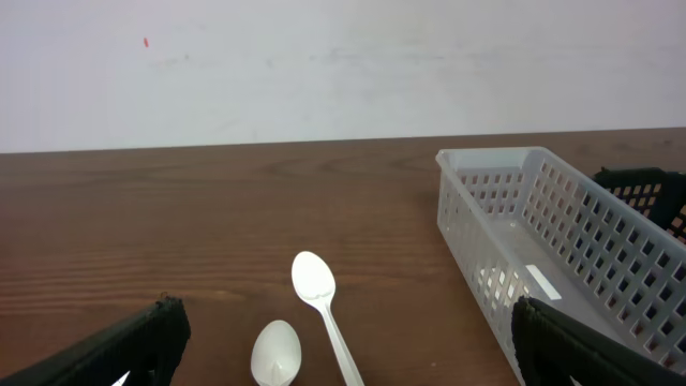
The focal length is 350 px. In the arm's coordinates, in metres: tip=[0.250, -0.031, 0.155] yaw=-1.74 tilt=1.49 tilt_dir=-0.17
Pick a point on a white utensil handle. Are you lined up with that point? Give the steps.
White utensil handle: pixel (346, 364)
Where the gripper would land if lowered vertically: below the picture
Gap right in the picture ≈ 0.005 m
Gap up in the picture ≈ 0.093 m
Picture right, in the arm's axes = (cos(yaw), sin(yaw)) = (cos(-1.74), sin(-1.74)) = (-0.168, -0.986)
Picture up, in the arm's axes = (-sin(yaw), cos(yaw)) = (0.986, -0.168)
Move = gap right × picture right + gap up × picture up = 0.005 × (-0.168, -0.986) + 0.093 × (0.986, -0.168) = (0.091, -0.021) m
Goal = tip + move = (0.250, -0.031) + (0.091, -0.021) = (0.341, -0.052) m
Distance to move = √(0.091² + (-0.021)²) = 0.093 m
Lined up (within 0.02 m)? 0.093 ≥ 0.02, so no
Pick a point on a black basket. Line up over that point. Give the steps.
Black basket: pixel (649, 188)
Where the gripper would land if lowered vertically: below the picture
Gap right in the picture ≈ 0.325 m
Gap up in the picture ≈ 0.256 m
Picture right, in the arm's axes = (cos(yaw), sin(yaw)) = (cos(-1.74), sin(-1.74)) = (-0.168, -0.986)
Picture up, in the arm's axes = (-sin(yaw), cos(yaw)) = (0.986, -0.168)
Move = gap right × picture right + gap up × picture up = 0.325 × (-0.168, -0.986) + 0.256 × (0.986, -0.168) = (0.198, -0.363) m
Goal = tip + move = (0.250, -0.031) + (0.198, -0.363) = (0.448, -0.394) m
Distance to move = √(0.198² + (-0.363)²) = 0.413 m
Lined up already (within 0.02 m)? 0.413 ≥ 0.02, so no
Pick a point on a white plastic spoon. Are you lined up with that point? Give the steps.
White plastic spoon: pixel (277, 354)
Where the gripper would land if lowered vertically: below the picture
Gap right in the picture ≈ -0.047 m
Gap up in the picture ≈ 0.097 m
Picture right, in the arm's axes = (cos(yaw), sin(yaw)) = (cos(-1.74), sin(-1.74)) = (-0.168, -0.986)
Picture up, in the arm's axes = (-sin(yaw), cos(yaw)) = (0.986, -0.168)
Move = gap right × picture right + gap up × picture up = -0.047 × (-0.168, -0.986) + 0.097 × (0.986, -0.168) = (0.104, 0.030) m
Goal = tip + move = (0.250, -0.031) + (0.104, 0.030) = (0.354, -0.001) m
Distance to move = √(0.104² + 0.030²) = 0.108 m
Lined up (within 0.02 m)? 0.108 ≥ 0.02, so no
